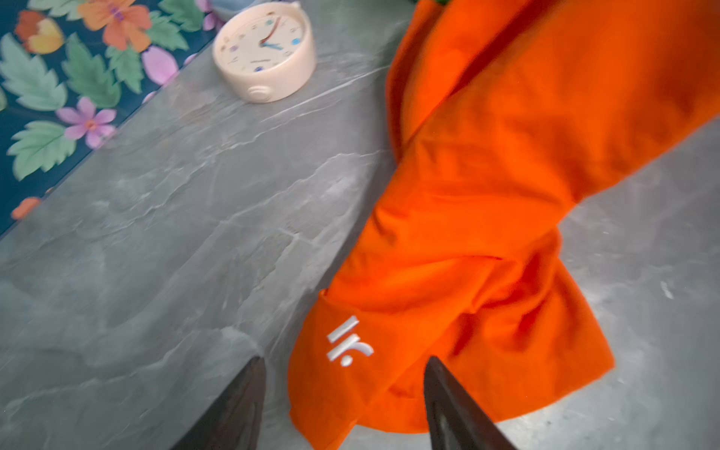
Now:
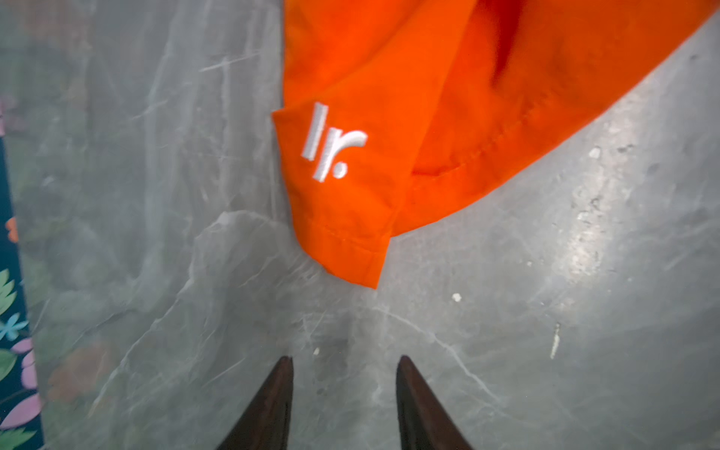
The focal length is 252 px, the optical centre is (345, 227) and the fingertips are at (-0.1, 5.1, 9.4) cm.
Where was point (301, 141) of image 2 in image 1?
[331, 328]
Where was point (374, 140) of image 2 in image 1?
[375, 357]
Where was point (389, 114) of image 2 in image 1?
[391, 349]
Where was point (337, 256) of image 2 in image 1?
[314, 420]
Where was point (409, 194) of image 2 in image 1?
[379, 401]
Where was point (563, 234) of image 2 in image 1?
out of view
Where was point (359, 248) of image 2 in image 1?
[331, 423]
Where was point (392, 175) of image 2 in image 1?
[376, 385]
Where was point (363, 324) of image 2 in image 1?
out of view
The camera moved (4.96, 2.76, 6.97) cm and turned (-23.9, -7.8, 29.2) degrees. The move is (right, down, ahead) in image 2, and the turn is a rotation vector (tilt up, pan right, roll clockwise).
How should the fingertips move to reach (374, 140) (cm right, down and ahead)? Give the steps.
Same point in image 1: (375, 357)
Lens distortion: small, but non-square pixels can throw off triangulation
Estimated depth ≈ 11.7 cm
Right of the camera ≈ 1.3 cm
Down from the camera ≈ -3.8 cm
Offset = (right, down, depth) - fingertips = (1.3, -3.8, 11.7) - (-0.1, 5.1, 9.4) = (1.4, -8.9, 2.3) cm
Between the fingers? no
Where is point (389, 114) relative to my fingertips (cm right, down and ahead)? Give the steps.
Same point in image 1: (391, 349)
Lens distortion: small, but non-square pixels can throw off triangulation
Estimated depth ≈ 11.4 cm
Right of the camera ≈ 2.0 cm
Down from the camera ≈ -4.8 cm
Offset = (right, down, depth) - fingertips = (2.0, -4.8, 11.4) - (-0.1, 5.1, 9.4) = (2.1, -9.9, 2.0) cm
Between the fingers? no
